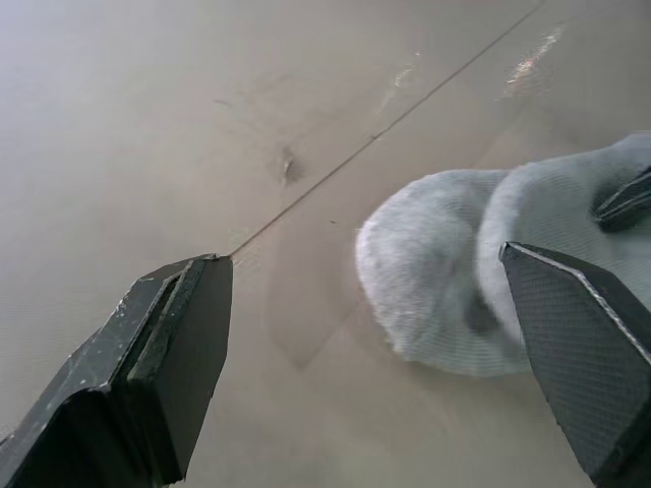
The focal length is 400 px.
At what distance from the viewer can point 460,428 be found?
12.1 centimetres

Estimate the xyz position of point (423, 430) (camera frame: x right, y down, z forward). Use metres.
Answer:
(0.029, 0.057, 0.119)

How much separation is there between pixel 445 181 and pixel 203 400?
0.394 feet

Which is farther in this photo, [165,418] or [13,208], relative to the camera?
[13,208]

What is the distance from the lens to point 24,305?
0.110 m

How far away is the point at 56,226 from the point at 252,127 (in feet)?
0.264

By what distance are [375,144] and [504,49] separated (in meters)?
0.128

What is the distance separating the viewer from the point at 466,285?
0.439 ft

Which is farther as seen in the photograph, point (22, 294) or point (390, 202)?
point (390, 202)

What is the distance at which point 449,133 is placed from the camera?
0.190 metres

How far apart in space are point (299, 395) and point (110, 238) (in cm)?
7.7

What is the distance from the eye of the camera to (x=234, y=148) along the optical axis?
0.518ft

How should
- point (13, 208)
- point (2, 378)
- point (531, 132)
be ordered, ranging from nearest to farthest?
point (2, 378) < point (13, 208) < point (531, 132)

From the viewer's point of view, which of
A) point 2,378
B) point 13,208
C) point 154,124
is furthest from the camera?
point 154,124

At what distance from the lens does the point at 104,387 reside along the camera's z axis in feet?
0.179

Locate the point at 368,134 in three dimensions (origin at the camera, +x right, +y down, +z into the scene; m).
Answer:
(0.019, -0.048, 0.180)

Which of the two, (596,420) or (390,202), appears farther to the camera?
(390,202)

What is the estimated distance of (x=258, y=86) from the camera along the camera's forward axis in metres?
0.178

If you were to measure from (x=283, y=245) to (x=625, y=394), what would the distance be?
106mm

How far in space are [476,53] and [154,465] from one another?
0.814 ft

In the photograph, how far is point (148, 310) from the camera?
2.65 inches

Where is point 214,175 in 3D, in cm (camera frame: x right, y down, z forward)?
(-4.2, -2.5, 14.9)

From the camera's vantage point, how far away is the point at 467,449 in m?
0.118
